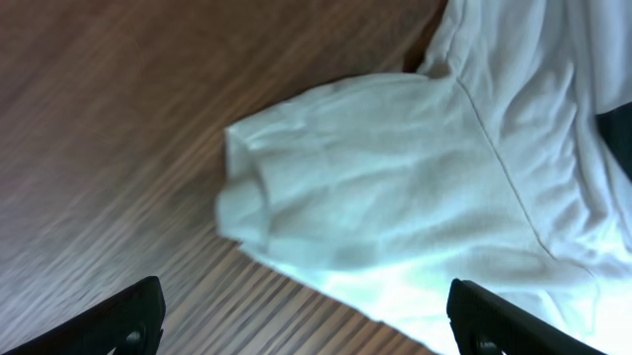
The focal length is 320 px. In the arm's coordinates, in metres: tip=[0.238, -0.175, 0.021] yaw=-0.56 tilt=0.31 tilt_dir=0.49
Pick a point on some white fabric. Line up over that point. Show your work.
White fabric: at (427, 177)
Where the gripper would land: (299, 249)
Offset right in the image: about 0.053 m
Offset up in the image: about 0.028 m
Image right, in the arm's axes = (cos(yaw), sin(yaw)) = (cos(-0.56), sin(-0.56)) = (0.847, -0.531)
Image up, in the arm's axes = (-sin(yaw), cos(yaw)) = (0.531, 0.847)
Move = offset right * image right + offset up * image up = 0.053 * (0.847, -0.531) + 0.028 * (0.531, 0.847) = (0.060, -0.004) m
Target = tip + move = (0.238, -0.175) + (0.060, -0.004) = (0.298, -0.179) m
Distance to move = sqrt(0.060^2 + (-0.004)^2) = 0.060 m
Lined up before the move (within 0.02 m)? 0.060 >= 0.02, so no
